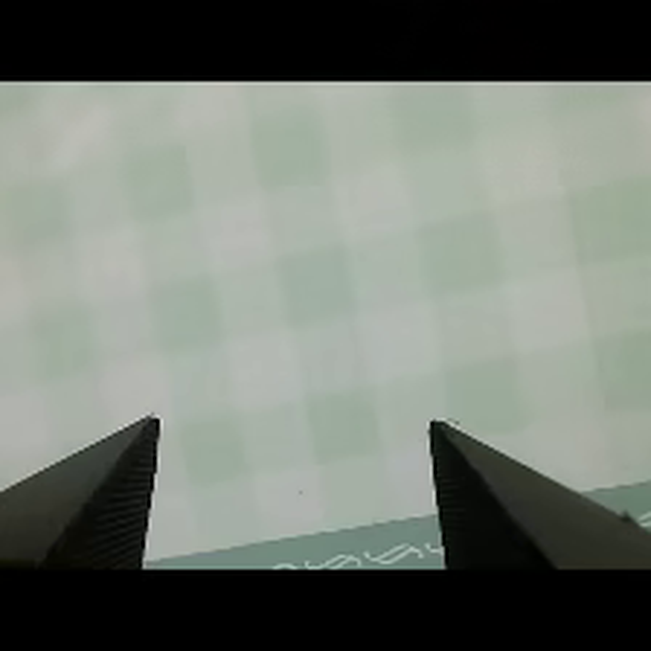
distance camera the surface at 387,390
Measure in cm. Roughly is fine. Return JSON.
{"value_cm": 38}
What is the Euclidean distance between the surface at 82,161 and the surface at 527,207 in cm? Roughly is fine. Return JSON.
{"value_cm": 25}
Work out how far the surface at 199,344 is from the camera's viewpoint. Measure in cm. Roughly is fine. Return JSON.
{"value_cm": 40}
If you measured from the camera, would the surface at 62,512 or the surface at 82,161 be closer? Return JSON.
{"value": "surface at 62,512"}
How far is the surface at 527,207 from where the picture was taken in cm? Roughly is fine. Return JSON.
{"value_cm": 36}
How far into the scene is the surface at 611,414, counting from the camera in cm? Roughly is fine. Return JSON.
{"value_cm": 36}
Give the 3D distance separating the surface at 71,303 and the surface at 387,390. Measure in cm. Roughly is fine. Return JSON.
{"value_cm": 19}
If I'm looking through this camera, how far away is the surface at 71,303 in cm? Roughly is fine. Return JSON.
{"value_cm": 42}
